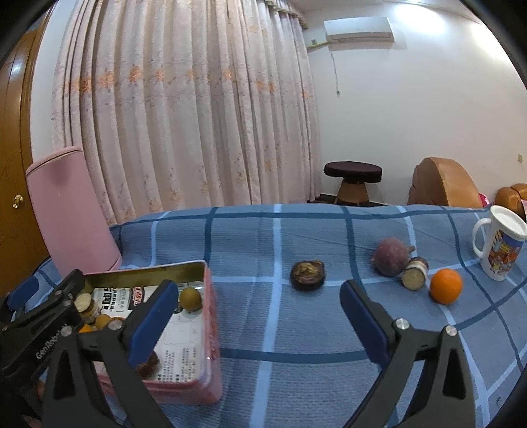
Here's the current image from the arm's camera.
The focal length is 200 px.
Input: If the purple passion fruit near (391,257) were moved halfway toward the dark mangosteen, would it then be left of the dark mangosteen in the camera's view?
Output: no
Input: If this image were shown on a transparent display and viewed from its front, is the purple passion fruit near (391,257) to the left or right of the dark mangosteen?
Output: right
